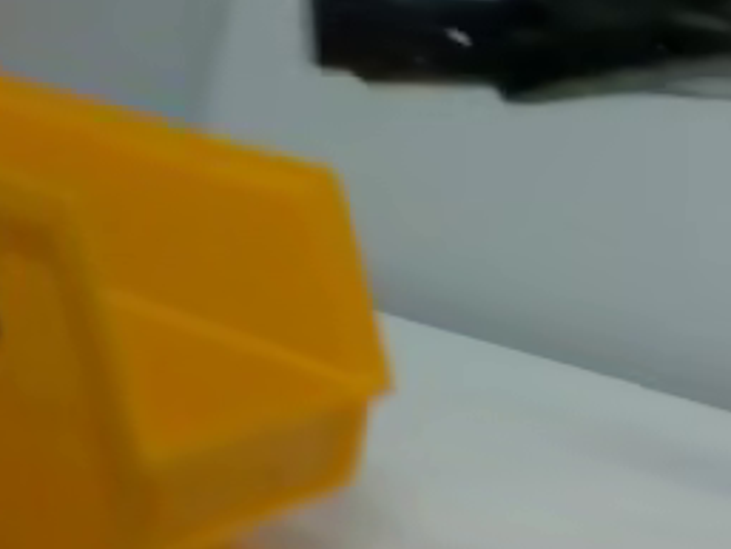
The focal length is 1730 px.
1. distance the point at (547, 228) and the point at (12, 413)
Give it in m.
0.487 m.
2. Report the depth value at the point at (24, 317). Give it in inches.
17.6 in.
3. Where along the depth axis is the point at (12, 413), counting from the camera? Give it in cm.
45.5 cm.
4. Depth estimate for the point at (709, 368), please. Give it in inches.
34.8 in.
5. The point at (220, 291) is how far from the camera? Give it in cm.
56.7 cm.
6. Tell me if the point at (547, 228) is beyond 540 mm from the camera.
Yes.
